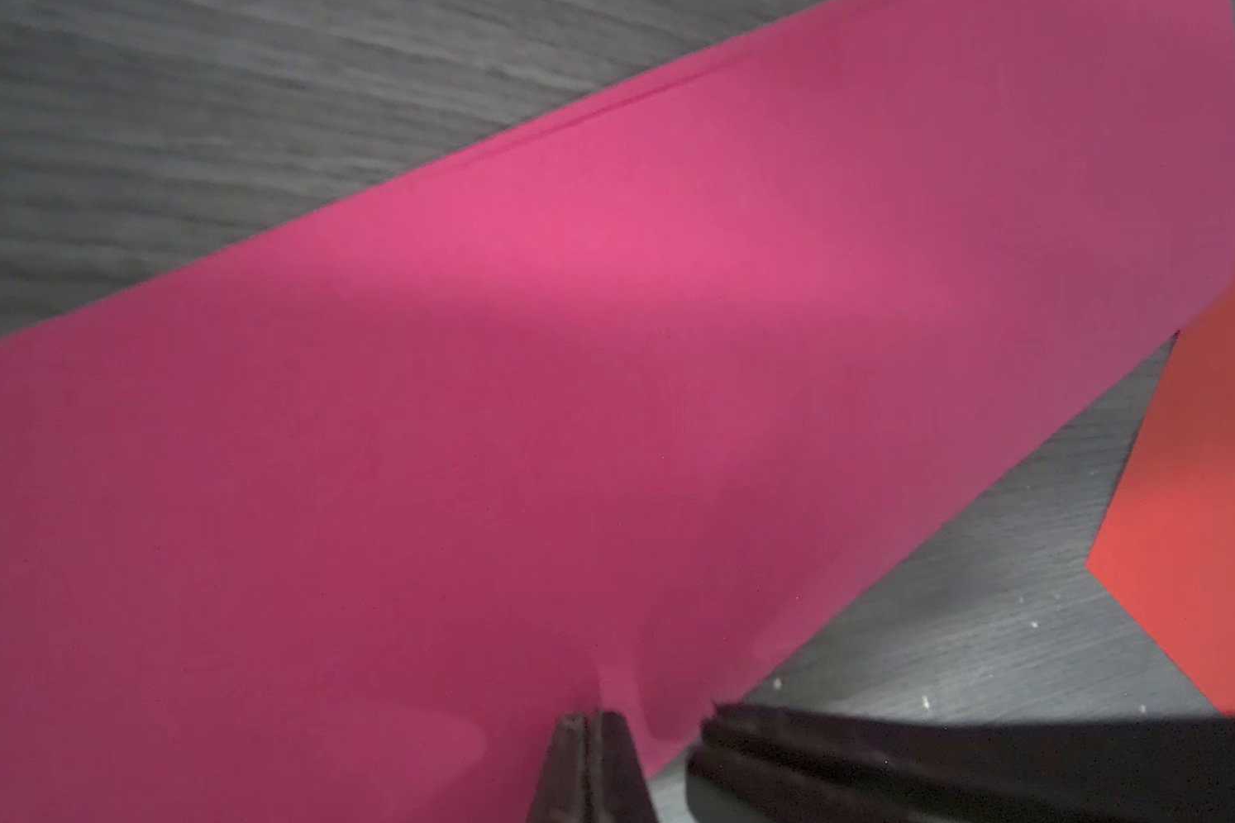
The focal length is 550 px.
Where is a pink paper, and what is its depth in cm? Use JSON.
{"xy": [214, 571], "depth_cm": 7.1}
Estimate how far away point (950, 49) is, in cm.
11.9
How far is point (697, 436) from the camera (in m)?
0.10
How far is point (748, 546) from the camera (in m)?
0.11
